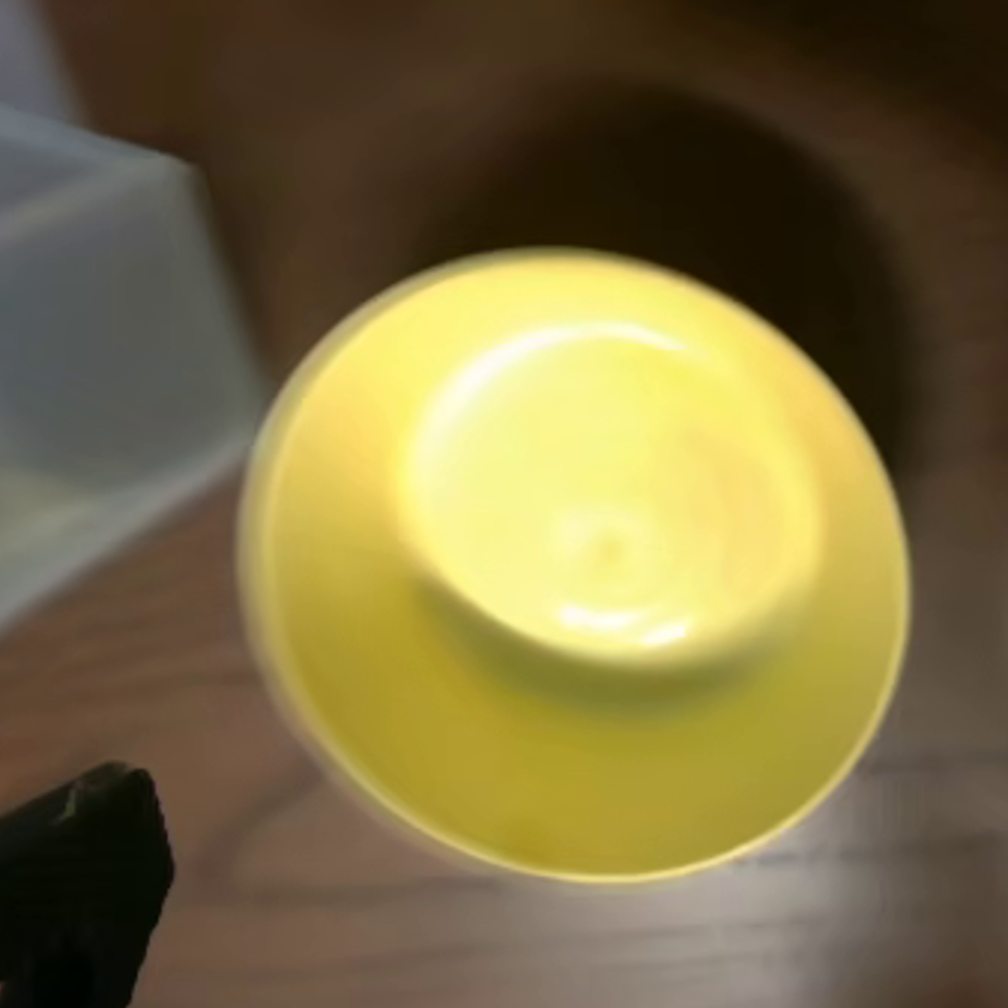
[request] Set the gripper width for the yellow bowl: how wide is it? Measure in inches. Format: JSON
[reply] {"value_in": 4.7}
